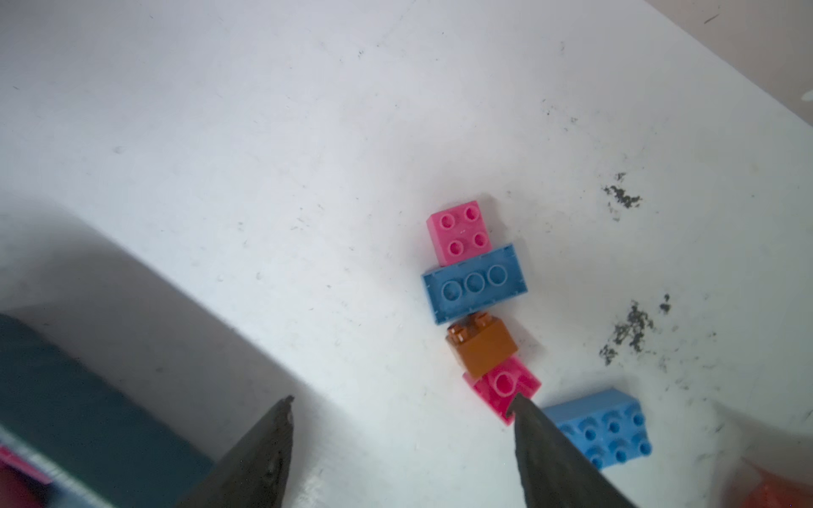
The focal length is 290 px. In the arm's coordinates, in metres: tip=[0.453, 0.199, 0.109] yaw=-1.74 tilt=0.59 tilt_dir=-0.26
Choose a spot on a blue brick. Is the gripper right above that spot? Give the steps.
Blue brick: pixel (467, 286)
Spot straight below the gripper: (393, 348)
Offset right in the picture ~ 0.047 m
Offset up in the picture ~ 0.038 m
Picture right, in the arm's axes = (cos(yaw), sin(yaw)) = (cos(-1.74), sin(-1.74)) = (-0.168, -0.986)
Picture up, in the arm's axes = (-sin(yaw), cos(yaw)) = (0.986, -0.168)
Move = offset right * picture right + offset up * picture up = 0.047 * (-0.168, -0.986) + 0.038 * (0.986, -0.168) = (0.030, -0.053) m
New position = tip + move = (0.453, 0.199) + (0.030, -0.053) = (0.483, 0.146) m
Distance to move = sqrt(0.030**2 + (-0.053)**2) = 0.061 m
Lined up (within 0.02 m)? 0.061 >= 0.02, so no
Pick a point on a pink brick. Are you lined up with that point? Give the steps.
Pink brick: pixel (509, 379)
Spot straight below the gripper: (393, 348)
Offset right in the picture ~ 0.070 m
Offset up in the picture ~ -0.014 m
Picture right, in the arm's axes = (cos(yaw), sin(yaw)) = (cos(-1.74), sin(-1.74)) = (-0.168, -0.986)
Picture up, in the arm's axes = (-sin(yaw), cos(yaw)) = (0.986, -0.168)
Move = offset right * picture right + offset up * picture up = 0.070 * (-0.168, -0.986) + (-0.014) * (0.986, -0.168) = (-0.026, -0.067) m
New position = tip + move = (0.453, 0.199) + (-0.026, -0.067) = (0.427, 0.132) m
Distance to move = sqrt((-0.026)**2 + (-0.067)**2) = 0.072 m
Lined up (within 0.02 m)? 0.072 >= 0.02, so no
